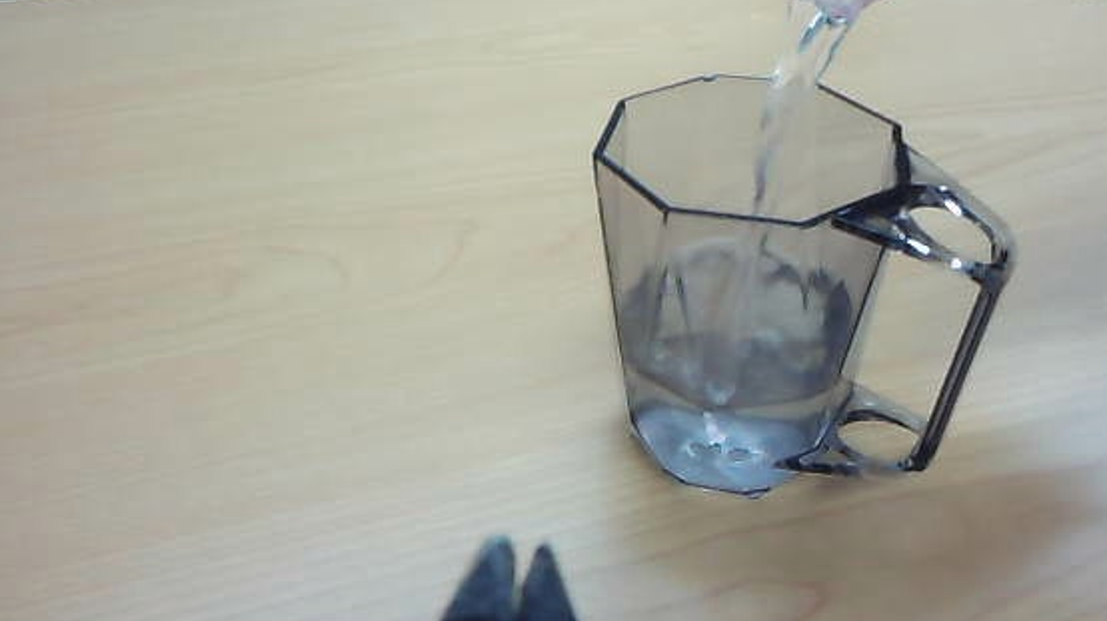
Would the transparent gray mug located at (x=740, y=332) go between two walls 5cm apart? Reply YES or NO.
NO
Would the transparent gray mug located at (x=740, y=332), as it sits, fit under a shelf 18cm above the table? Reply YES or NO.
YES
